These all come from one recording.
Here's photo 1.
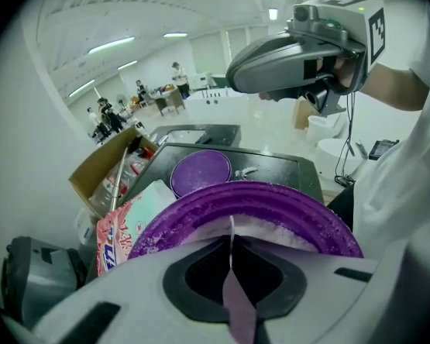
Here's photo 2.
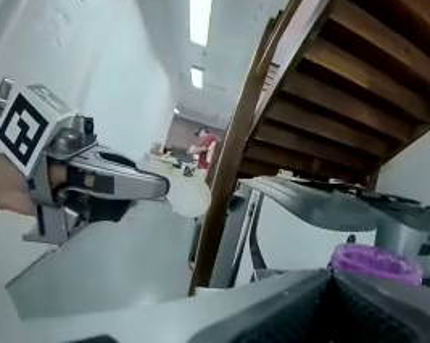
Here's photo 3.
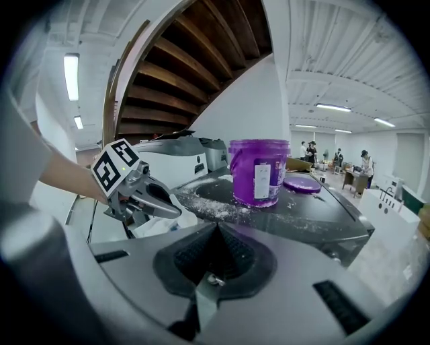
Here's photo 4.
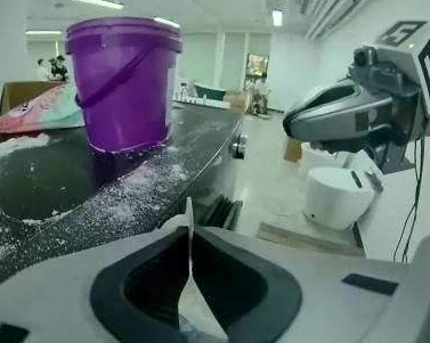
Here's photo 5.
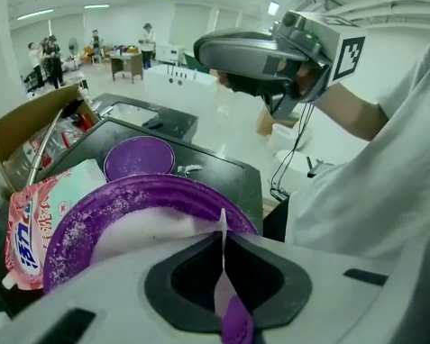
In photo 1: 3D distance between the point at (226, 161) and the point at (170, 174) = 17.3 centimeters
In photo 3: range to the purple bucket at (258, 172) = 21.7 centimeters
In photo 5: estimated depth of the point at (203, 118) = 253.2 centimeters
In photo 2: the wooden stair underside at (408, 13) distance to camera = 80.1 centimeters
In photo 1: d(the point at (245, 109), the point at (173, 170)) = 248.6 centimeters
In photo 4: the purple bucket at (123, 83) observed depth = 15.5 centimeters
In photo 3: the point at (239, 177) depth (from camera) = 25.9 centimeters
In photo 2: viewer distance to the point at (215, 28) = 284.1 centimeters
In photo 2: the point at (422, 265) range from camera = 98.9 centimeters
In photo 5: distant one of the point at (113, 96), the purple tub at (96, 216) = the point at (113, 96)
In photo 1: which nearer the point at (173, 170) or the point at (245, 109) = the point at (173, 170)
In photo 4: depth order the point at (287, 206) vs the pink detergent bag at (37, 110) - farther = the point at (287, 206)
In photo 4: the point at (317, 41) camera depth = 372.2 centimeters
